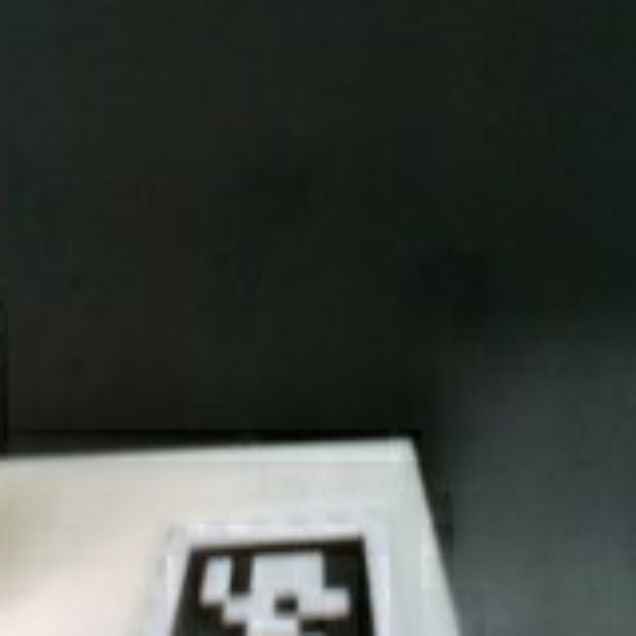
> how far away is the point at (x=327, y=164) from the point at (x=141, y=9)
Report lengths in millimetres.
28mm
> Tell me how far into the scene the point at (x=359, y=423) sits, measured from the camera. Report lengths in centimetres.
9.6cm
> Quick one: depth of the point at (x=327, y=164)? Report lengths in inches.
3.6in
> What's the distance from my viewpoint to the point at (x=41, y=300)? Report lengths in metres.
0.093m
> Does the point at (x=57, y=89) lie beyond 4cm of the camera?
yes
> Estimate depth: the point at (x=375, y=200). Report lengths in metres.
0.092m
